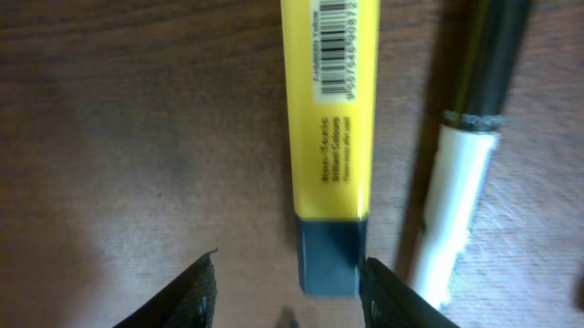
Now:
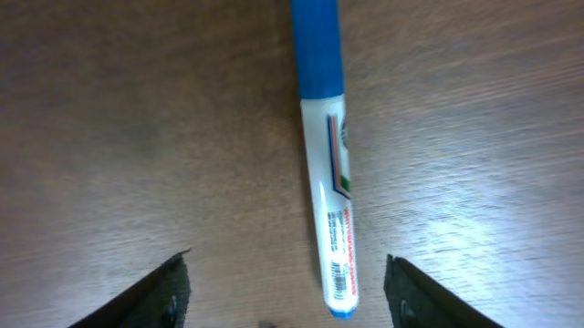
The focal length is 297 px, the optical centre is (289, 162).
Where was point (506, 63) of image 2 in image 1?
out of view
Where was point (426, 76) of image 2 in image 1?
out of view
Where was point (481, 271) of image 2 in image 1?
out of view
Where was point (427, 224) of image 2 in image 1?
out of view
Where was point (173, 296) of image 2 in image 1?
on the gripper
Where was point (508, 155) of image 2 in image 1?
out of view
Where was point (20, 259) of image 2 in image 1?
[203, 224]
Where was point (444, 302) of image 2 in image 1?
on the gripper
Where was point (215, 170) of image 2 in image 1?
[522, 148]
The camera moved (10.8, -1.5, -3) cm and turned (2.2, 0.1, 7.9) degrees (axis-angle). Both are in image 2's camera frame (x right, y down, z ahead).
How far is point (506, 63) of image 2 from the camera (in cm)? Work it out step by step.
Same point in image 1: out of view, so can't triangulate
Depth by eye ≈ 10.5 cm
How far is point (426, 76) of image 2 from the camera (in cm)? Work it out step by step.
Same point in image 1: out of view, so can't triangulate
Depth by eye ≈ 10.8 cm
